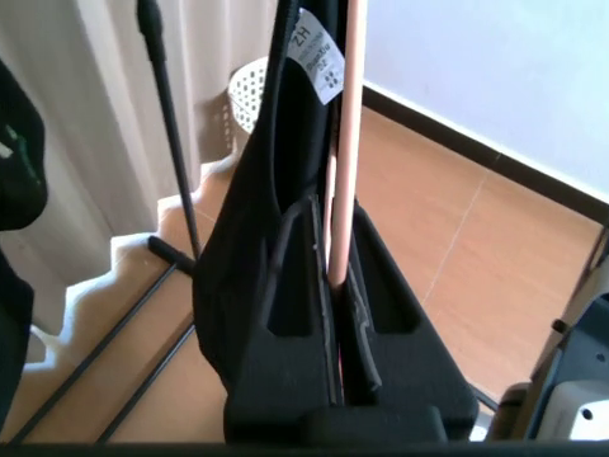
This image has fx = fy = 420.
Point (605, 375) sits 0.33 m from the camera.
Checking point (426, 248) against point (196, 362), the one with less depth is point (196, 362).
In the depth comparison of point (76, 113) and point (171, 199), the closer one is point (76, 113).
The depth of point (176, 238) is 1.29 m.
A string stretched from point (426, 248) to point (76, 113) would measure 1.07 m.
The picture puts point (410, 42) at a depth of 1.46 m.
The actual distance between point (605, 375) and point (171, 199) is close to 1.21 m.
